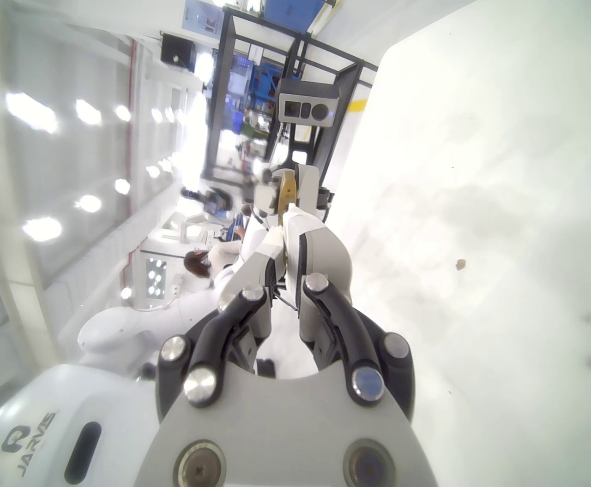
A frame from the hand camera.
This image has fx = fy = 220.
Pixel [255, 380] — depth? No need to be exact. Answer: It's about 6 cm away.
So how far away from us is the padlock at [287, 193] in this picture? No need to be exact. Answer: It's roughly 18 cm from the lens.
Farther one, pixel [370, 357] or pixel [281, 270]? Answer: Pixel [281, 270] is deeper.
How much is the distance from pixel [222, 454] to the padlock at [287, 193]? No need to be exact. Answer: Somewhere around 16 cm.
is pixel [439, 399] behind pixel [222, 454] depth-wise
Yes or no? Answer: yes
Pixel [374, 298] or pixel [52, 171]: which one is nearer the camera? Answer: Pixel [374, 298] is the nearer one.
